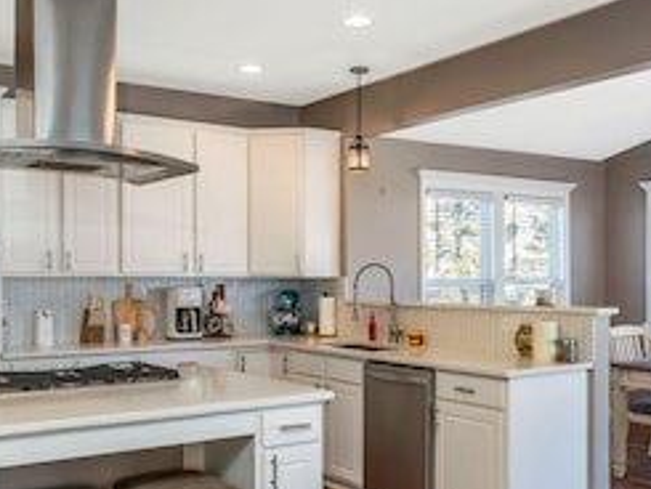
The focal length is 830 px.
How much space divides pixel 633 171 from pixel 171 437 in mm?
6046

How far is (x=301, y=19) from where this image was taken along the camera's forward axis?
13.8ft

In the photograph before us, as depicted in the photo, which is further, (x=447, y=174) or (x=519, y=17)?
(x=447, y=174)

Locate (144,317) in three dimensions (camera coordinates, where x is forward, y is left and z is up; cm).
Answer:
(545, 118, -49)

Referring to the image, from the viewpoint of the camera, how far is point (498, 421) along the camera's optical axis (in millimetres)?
3771

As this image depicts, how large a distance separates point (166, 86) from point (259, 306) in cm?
166

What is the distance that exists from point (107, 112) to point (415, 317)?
2633mm

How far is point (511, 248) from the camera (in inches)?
288

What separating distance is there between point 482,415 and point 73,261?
105 inches

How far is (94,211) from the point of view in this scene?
516 centimetres

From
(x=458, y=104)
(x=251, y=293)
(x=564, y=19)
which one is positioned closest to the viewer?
(x=564, y=19)

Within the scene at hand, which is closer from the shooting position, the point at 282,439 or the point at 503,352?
the point at 282,439

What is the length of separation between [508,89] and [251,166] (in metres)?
2.01

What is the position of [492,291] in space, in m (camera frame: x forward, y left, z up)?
(7.12, -1.46, -0.41)

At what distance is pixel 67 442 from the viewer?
8.62 ft

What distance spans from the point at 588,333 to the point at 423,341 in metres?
1.21

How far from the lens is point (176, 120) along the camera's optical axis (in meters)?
5.51

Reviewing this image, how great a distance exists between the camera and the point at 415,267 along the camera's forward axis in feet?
21.4

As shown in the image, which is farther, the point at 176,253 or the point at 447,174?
the point at 447,174

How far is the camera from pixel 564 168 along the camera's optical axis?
7.66 meters

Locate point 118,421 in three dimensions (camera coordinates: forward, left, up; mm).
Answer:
(2669, 667, -576)

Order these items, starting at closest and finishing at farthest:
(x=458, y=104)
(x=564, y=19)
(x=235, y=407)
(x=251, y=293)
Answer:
1. (x=235, y=407)
2. (x=564, y=19)
3. (x=458, y=104)
4. (x=251, y=293)

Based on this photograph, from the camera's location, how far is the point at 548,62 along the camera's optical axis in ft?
13.8
